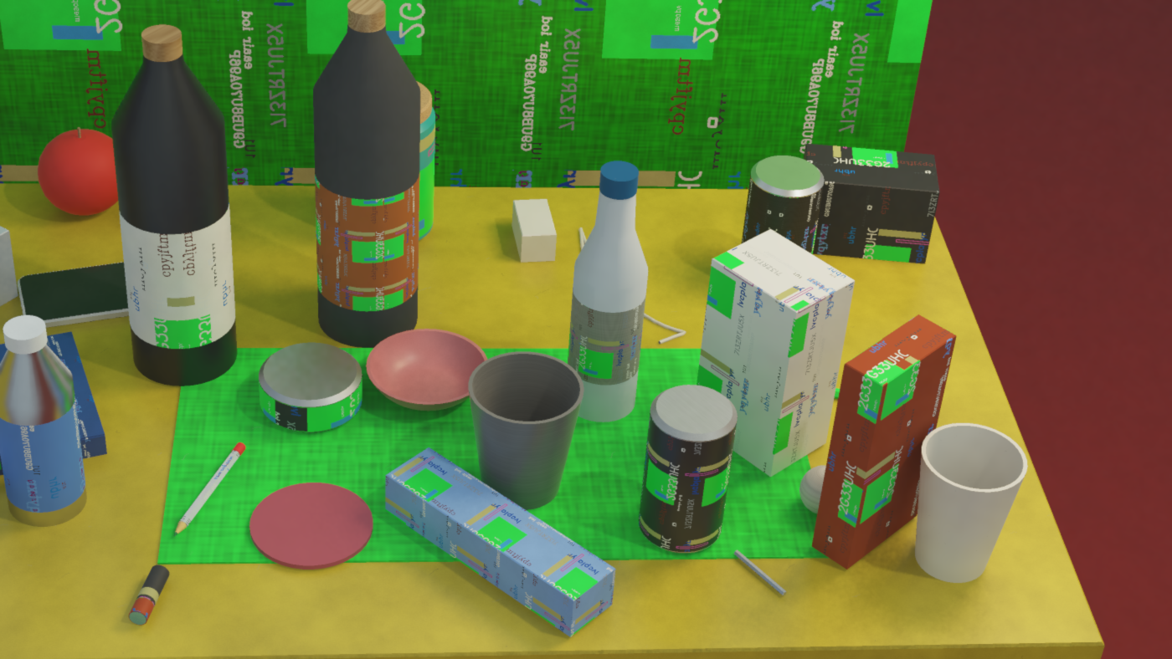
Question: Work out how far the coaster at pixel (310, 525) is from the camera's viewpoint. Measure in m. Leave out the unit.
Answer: 1.54

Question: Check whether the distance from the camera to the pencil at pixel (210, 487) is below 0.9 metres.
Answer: no

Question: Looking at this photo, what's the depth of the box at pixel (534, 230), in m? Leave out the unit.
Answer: 1.83

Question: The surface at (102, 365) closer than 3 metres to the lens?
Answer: yes

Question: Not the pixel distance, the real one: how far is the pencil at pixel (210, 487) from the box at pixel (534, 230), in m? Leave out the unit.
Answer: 0.43

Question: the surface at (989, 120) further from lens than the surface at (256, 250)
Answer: yes

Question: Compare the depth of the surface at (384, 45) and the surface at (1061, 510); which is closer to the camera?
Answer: surface at (384, 45)

